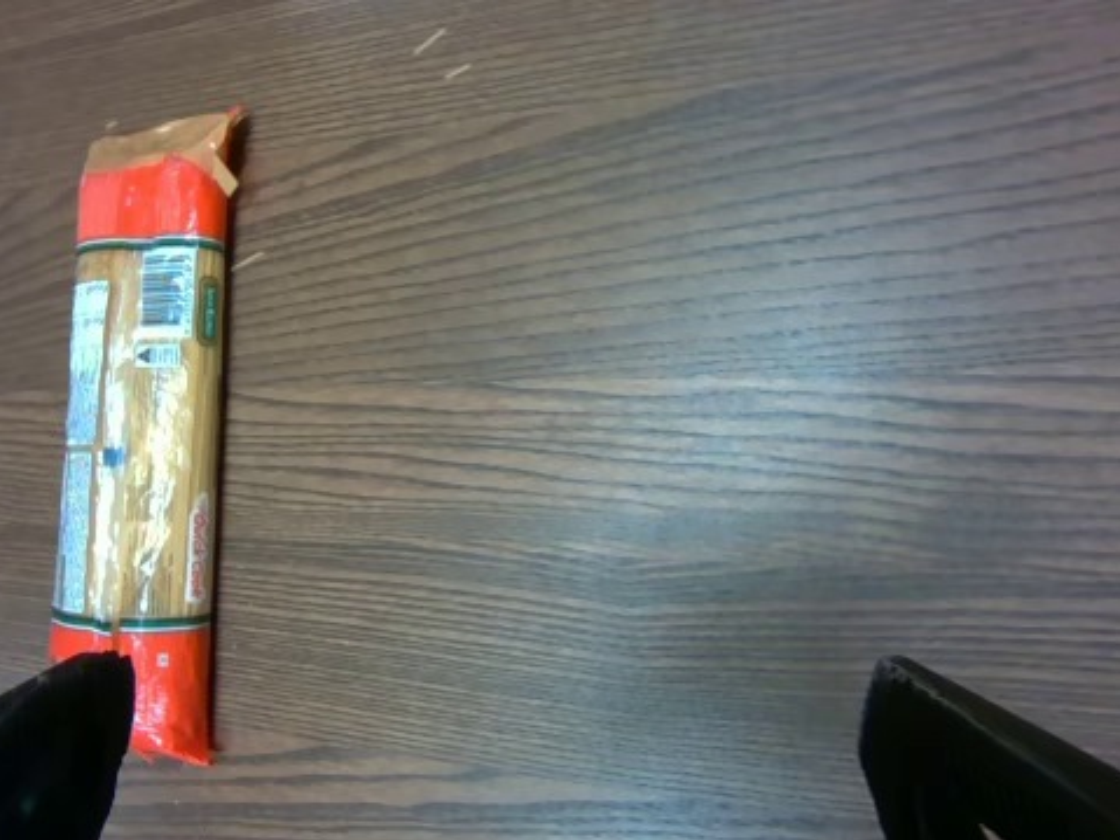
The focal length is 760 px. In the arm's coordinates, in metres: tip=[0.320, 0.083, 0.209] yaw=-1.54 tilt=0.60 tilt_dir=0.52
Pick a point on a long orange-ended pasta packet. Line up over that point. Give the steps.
Long orange-ended pasta packet: pixel (132, 604)
Going straight down, the gripper lands at: (660, 555)
Gap right in the image ≈ -0.237 m
Gap up in the image ≈ -0.029 m
Image right, in the arm's axes = (cos(yaw), sin(yaw)) = (cos(-1.54), sin(-1.54)) = (0.031, -1.000)
Image up, in the arm's axes = (-sin(yaw), cos(yaw)) = (1.000, 0.031)
Move = gap right · image right + gap up · image up = -0.237 · (0.031, -1.000) + (-0.029) · (1.000, 0.031) = (-0.036, 0.236) m
Target = tip + move = (0.320, 0.083) + (-0.036, 0.236) = (0.284, 0.319) m
Distance to move = √((-0.036)² + 0.236²) = 0.239 m
Lined up before moving (within 0.02 m)? 0.239 ≥ 0.02, so no
